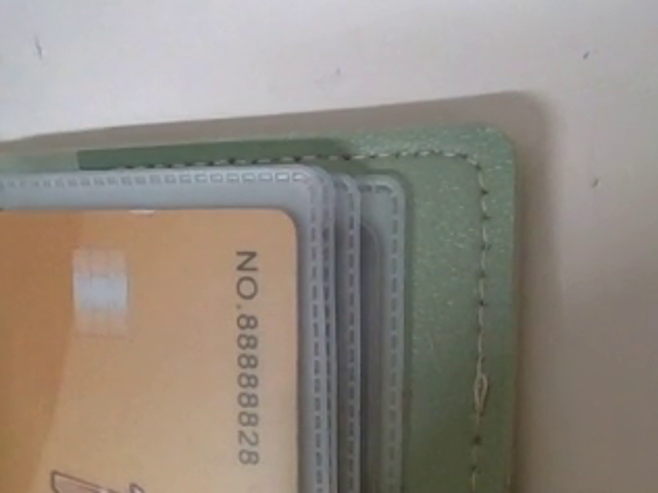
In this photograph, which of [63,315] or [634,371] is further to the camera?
[63,315]

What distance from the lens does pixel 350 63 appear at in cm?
9.8

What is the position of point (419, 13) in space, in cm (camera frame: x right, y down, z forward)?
(1.0, -2.6, 9.5)

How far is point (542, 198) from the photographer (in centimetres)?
8.9

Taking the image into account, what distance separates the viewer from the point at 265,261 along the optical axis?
92 millimetres

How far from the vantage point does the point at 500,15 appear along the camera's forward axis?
9.1 cm

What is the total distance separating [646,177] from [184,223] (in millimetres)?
51

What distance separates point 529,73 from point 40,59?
0.227 feet

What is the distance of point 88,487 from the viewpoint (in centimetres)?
10.4

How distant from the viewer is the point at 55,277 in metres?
0.105

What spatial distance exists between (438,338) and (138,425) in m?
0.039

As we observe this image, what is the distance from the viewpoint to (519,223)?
9.0cm

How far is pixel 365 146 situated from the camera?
96 mm

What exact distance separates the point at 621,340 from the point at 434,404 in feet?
0.068

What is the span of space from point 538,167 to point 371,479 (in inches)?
1.53

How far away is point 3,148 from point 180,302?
0.044 meters

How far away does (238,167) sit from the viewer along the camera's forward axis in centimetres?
9.5

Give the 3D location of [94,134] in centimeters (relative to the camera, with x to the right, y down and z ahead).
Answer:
(-3.2, -1.5, 11.5)

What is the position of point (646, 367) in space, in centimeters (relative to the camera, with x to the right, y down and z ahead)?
(3.3, 1.2, 8.4)
